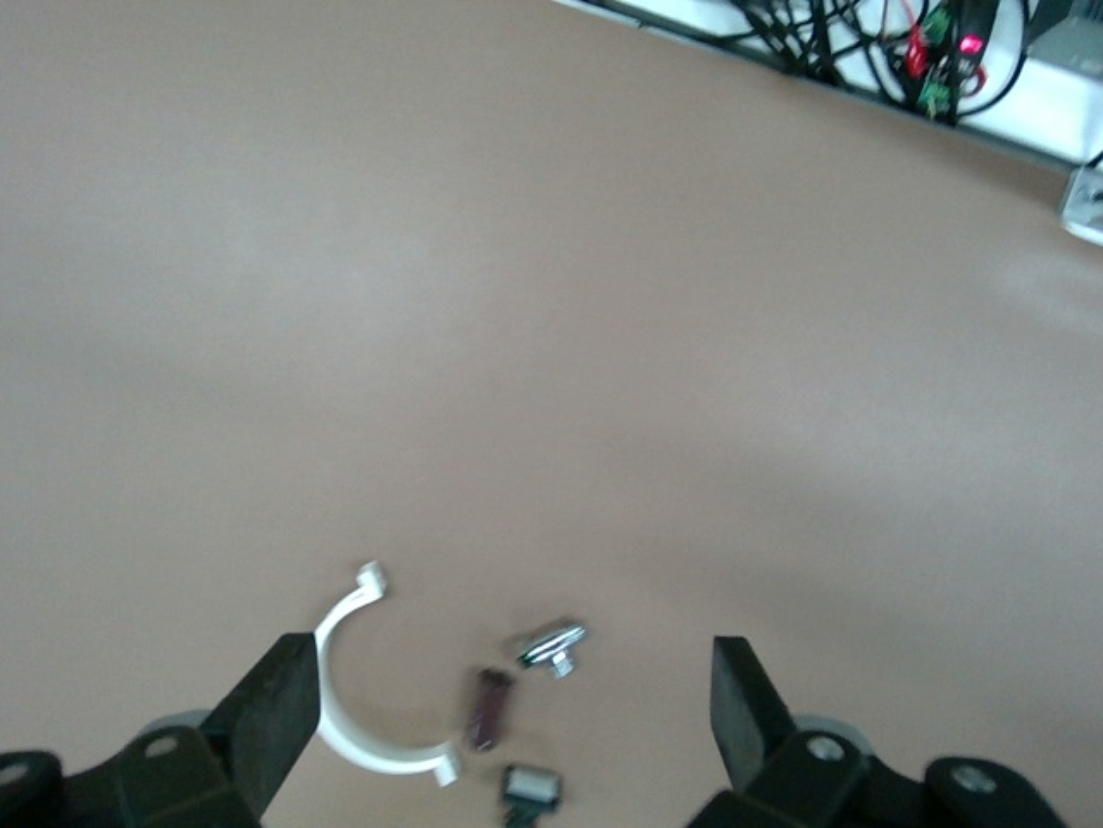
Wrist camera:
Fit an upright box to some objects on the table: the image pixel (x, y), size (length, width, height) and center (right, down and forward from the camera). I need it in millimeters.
silver metal fitting: [550, 646]; [48, 47, 21]; [0, 193, 565] mm

